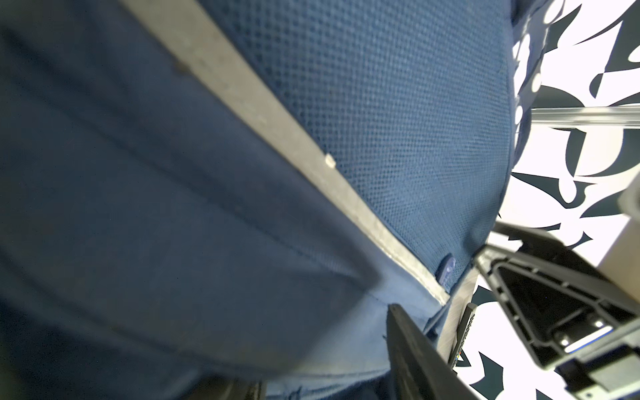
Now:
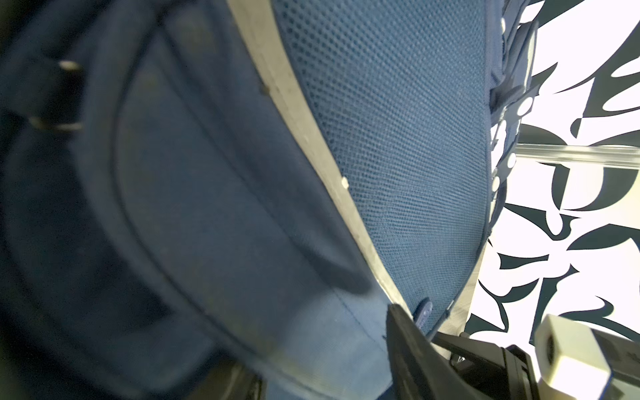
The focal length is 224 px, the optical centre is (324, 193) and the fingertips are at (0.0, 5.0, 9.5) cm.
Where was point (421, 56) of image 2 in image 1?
out of view
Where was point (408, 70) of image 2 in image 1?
out of view
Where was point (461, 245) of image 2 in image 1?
[482, 192]
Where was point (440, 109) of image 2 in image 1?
out of view
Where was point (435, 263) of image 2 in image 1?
[454, 218]
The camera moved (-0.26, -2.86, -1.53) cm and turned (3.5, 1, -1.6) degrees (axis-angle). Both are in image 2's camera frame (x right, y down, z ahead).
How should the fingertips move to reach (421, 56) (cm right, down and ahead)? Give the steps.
In image 1: out of view, so can't triangulate
Depth by eye ≈ 8.0 cm
Right of the camera ≈ 3.4 cm
Down from the camera ≈ -4.6 cm
Offset = (right, down, depth) - fingertips = (3.4, -4.6, 8.0) - (0.0, 5.0, 9.5) = (3.4, -9.6, -1.5) cm
Would closing now pinch that exact spot? no
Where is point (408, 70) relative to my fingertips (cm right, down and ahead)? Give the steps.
In image 1: out of view, so can't triangulate
Depth by eye ≈ 7.7 cm
Right of the camera ≈ 2.9 cm
Down from the camera ≈ -4.0 cm
Offset = (right, down, depth) - fingertips = (2.9, -4.0, 7.7) - (0.0, 5.0, 9.5) = (2.9, -9.0, -1.8) cm
Would closing now pinch that exact spot? no
